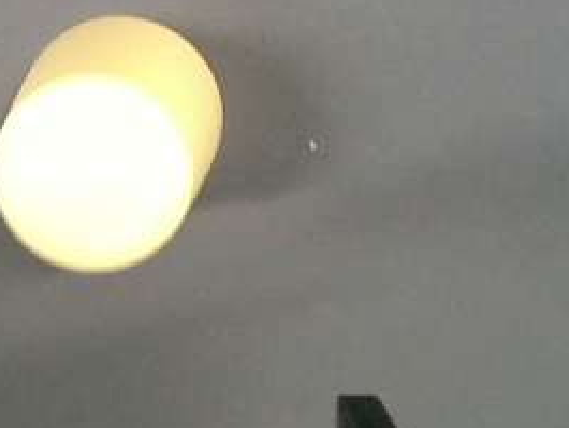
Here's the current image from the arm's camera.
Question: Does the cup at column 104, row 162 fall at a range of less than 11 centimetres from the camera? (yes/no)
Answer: no

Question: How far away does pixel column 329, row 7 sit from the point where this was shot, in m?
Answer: The range from the camera to pixel column 329, row 7 is 0.303 metres.

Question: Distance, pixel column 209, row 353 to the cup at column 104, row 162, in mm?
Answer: The distance from pixel column 209, row 353 to the cup at column 104, row 162 is 139 millimetres.

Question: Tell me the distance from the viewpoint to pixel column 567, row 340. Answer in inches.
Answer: From where the picture was taken, pixel column 567, row 340 is about 14.0 inches away.

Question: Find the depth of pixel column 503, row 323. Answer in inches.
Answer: Measured from the camera, pixel column 503, row 323 is 13.8 inches away.

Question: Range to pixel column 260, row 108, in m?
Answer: From the viewpoint of this photo, pixel column 260, row 108 is 0.311 metres away.

